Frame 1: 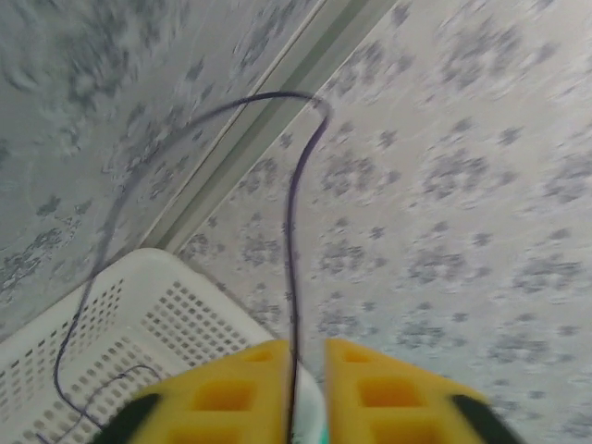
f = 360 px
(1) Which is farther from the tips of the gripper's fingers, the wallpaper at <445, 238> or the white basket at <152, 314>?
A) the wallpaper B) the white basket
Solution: B
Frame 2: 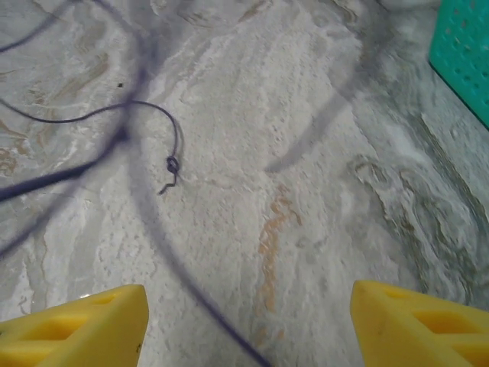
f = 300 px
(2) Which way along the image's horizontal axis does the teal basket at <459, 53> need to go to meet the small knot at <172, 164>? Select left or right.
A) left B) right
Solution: A
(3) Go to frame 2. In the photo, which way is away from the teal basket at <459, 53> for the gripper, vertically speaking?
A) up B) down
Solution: B
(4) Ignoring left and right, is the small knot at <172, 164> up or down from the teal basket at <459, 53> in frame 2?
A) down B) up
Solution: A
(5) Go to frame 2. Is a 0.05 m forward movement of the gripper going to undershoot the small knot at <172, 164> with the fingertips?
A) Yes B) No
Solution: A
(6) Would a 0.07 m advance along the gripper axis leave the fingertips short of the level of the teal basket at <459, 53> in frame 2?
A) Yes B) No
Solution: A
